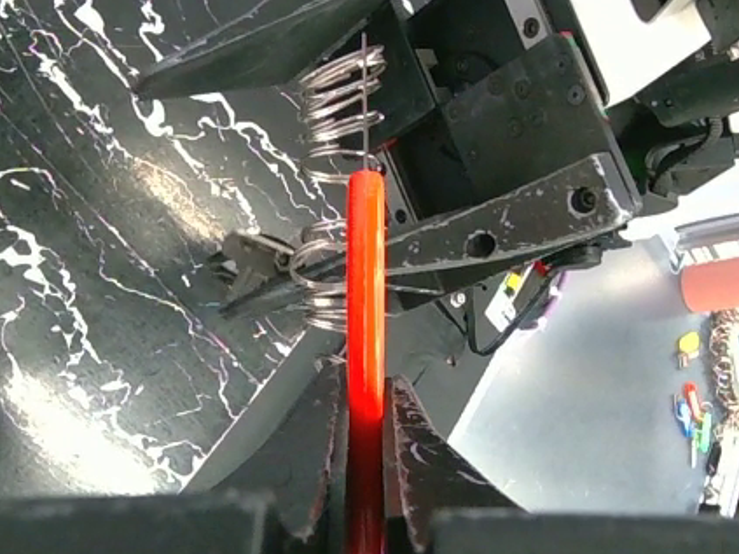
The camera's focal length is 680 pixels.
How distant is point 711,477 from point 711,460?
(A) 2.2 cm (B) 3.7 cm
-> A
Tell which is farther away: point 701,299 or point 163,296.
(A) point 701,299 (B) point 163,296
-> A
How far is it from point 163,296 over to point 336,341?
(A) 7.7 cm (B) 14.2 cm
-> B
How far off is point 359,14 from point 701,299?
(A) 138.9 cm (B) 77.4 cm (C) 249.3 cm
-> B
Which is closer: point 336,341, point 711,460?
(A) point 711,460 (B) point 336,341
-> B
